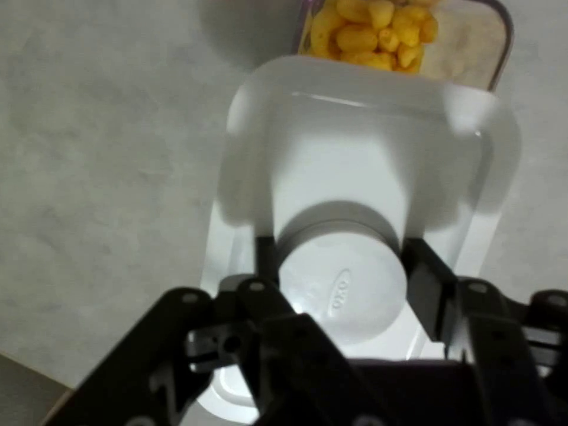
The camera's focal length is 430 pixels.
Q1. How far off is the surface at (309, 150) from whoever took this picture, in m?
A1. Approx. 0.169 m

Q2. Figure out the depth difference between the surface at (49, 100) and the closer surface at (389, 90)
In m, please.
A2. Approx. 0.240 m

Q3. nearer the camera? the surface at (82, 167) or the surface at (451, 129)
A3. The surface at (451, 129)

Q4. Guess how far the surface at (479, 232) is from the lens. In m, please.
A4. Approx. 0.183 m

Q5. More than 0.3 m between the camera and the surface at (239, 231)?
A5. Nope

